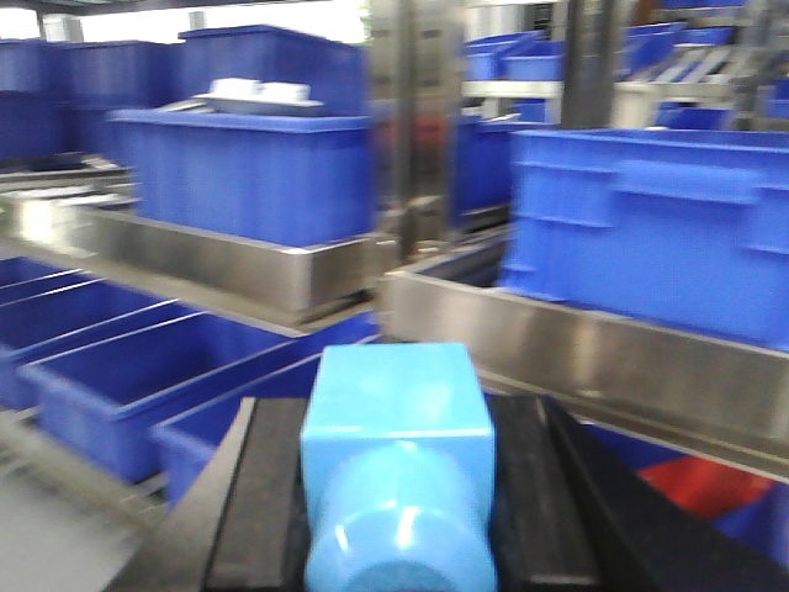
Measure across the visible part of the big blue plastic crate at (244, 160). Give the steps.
True size ≈ 14.7 cm
Endpoints: (243, 235), (246, 116)
Size in pixels = √((246 − 243)² + (235 − 116)²) = 119 px
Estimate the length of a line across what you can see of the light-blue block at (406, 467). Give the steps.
True size ≈ 2.9 cm
Endpoints: (302, 469), (493, 467)
Size in pixels = √((493 − 302)² + (469 − 467)²) = 191 px
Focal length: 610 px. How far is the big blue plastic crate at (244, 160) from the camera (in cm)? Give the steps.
Distance = focal length × true size ÷ size in pixels = 610 × 14.7 ÷ 119 = 75.4 cm
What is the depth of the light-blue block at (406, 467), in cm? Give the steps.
Distance = focal length × true size ÷ size in pixels = 610 × 2.9 ÷ 191 = 9.3 cm
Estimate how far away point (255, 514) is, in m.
0.08
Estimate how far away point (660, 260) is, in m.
0.55
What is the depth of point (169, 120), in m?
0.82
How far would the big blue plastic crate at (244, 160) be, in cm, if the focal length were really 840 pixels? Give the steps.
Distance = focal length × true size ÷ size in pixels = 840 × 14.7 ÷ 119 = 103.8 cm
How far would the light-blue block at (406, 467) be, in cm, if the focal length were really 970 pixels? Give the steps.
Distance = focal length × true size ÷ size in pixels = 970 × 2.9 ÷ 191 = 14.7 cm
